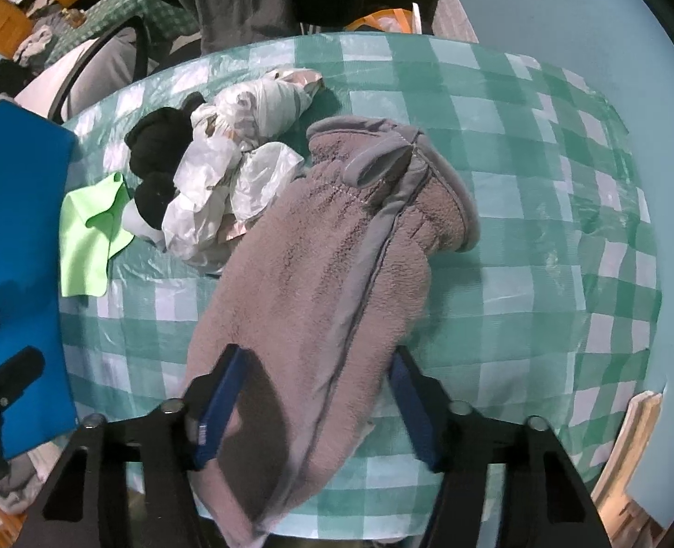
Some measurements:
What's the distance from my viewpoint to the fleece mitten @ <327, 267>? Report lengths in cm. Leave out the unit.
10.7
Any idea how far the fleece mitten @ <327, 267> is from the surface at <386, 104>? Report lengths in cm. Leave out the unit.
12.8
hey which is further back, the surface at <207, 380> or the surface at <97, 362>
surface at <97, 362>
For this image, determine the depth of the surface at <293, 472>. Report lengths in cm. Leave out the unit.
8.9
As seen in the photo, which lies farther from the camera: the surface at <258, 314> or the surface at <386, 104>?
surface at <386, 104>
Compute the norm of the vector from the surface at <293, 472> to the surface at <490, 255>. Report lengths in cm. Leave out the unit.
15.5
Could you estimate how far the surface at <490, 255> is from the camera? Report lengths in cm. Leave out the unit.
15.7
